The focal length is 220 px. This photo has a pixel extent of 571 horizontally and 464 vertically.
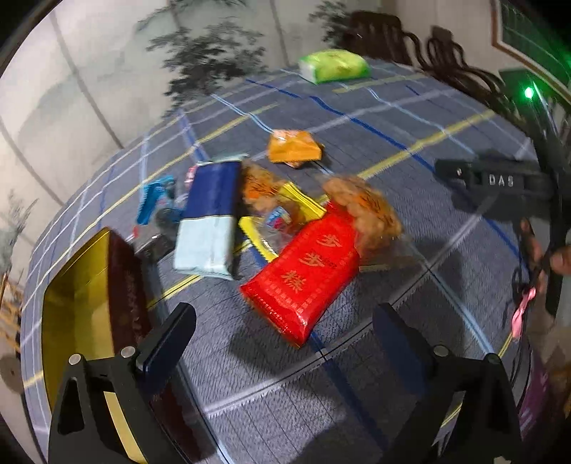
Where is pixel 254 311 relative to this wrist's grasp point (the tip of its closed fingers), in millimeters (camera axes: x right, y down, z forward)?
(-21, 14, 19)

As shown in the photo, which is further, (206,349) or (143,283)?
(143,283)

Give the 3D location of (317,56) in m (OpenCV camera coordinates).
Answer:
(0.070, -0.387, 0.330)

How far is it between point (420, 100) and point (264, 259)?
0.403 metres

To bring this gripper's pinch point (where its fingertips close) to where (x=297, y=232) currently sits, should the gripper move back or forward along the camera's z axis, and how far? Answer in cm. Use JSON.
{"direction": "forward", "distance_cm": 3.4}

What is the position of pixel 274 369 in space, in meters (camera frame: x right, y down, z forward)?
(-0.006, 0.082, 0.125)

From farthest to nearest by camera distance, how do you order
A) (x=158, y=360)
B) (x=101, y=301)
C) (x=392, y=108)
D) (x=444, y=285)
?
(x=392, y=108)
(x=101, y=301)
(x=444, y=285)
(x=158, y=360)

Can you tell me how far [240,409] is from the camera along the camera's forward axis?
113mm

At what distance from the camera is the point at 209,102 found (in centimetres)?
42.3

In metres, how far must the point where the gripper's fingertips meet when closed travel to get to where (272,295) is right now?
0.014

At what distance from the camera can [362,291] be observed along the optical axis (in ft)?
0.468

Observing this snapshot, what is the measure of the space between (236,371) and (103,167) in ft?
1.920

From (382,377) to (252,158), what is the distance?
0.250 metres

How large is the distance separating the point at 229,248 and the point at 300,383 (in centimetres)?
10.7

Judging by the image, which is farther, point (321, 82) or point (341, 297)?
point (321, 82)

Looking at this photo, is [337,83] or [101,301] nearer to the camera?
[101,301]

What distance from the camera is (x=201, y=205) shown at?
0.589 ft

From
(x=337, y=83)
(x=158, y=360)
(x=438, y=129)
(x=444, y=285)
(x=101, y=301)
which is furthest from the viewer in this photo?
(x=337, y=83)

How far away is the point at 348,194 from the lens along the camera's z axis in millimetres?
151

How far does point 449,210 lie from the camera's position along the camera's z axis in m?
0.161

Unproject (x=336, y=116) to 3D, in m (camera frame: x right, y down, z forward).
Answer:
(0.075, -0.181, 0.271)

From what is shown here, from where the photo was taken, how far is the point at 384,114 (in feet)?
0.855

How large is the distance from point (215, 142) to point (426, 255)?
301 mm

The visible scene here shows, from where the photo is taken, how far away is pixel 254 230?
16.6 cm

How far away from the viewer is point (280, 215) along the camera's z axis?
164 mm

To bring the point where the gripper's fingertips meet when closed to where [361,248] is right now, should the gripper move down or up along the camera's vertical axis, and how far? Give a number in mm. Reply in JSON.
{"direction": "up", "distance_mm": 31}

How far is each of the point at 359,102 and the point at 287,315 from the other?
13.25 inches
